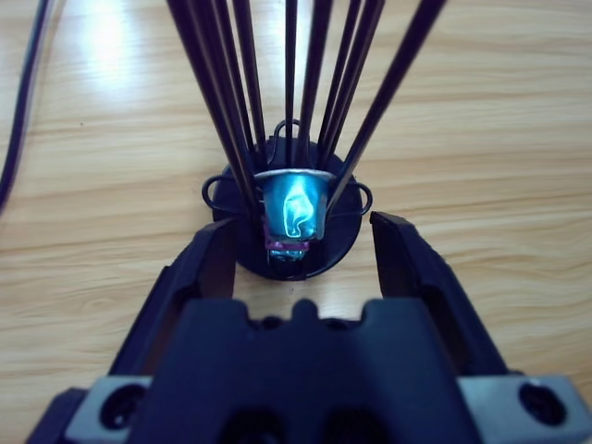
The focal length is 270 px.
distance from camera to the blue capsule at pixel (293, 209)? Maybe 10.3 cm.
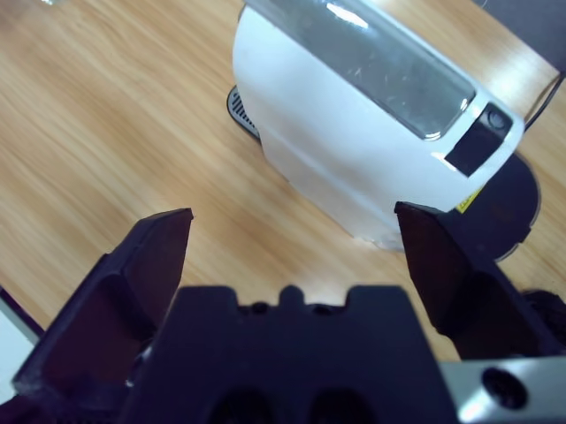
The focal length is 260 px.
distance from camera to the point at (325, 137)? Maybe 19.4 cm.
